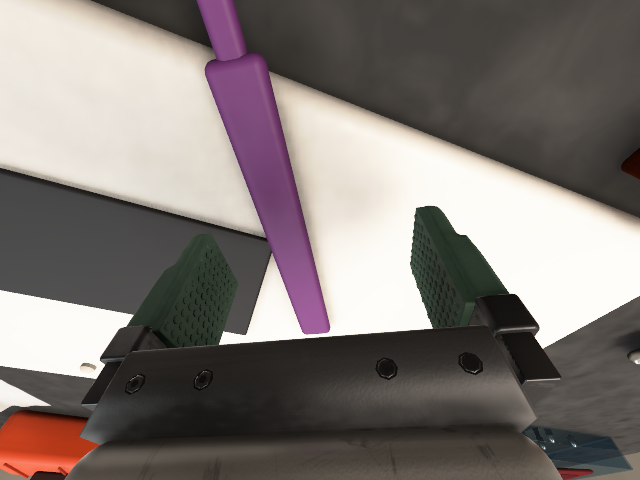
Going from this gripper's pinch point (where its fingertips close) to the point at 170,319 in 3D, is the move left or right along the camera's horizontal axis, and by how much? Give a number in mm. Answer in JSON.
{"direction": "left", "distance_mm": 50}

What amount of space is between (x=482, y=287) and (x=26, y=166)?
23.7cm

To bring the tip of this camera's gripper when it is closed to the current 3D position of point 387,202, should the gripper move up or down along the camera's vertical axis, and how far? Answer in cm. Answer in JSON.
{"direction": "up", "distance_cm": 2.9}

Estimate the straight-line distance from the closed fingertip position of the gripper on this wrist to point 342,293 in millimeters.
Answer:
100

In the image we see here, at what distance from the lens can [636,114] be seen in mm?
148

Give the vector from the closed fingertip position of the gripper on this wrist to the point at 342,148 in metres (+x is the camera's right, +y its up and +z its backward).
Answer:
(0.014, 0.055, -0.010)

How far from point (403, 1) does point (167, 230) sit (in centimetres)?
18.2

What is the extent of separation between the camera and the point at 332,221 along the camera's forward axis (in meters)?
0.172

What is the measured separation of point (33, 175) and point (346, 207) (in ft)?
0.617

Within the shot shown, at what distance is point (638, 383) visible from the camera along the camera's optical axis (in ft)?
1.243

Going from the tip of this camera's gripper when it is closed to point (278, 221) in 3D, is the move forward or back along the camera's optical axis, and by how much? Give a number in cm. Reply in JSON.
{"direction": "forward", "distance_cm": 2.9}

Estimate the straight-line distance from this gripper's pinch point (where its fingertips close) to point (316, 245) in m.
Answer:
0.055

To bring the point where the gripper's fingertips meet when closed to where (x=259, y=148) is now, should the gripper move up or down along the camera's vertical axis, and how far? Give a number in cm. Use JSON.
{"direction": "up", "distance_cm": 5.1}

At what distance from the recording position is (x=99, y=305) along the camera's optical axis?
228mm

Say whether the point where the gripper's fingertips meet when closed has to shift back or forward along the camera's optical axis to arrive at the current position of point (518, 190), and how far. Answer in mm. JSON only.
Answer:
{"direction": "forward", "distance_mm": 25}

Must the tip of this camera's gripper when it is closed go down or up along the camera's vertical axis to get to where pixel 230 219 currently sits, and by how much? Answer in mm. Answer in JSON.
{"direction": "up", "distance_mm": 19}

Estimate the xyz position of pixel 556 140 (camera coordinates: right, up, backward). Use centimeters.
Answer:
(14.4, 6.1, -15.8)

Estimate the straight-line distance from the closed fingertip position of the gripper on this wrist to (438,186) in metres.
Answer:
0.085

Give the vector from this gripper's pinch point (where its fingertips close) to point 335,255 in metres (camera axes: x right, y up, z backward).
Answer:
(0.014, -0.006, -0.061)

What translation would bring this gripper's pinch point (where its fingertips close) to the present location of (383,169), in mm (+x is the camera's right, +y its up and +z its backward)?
(38, 45, -17)
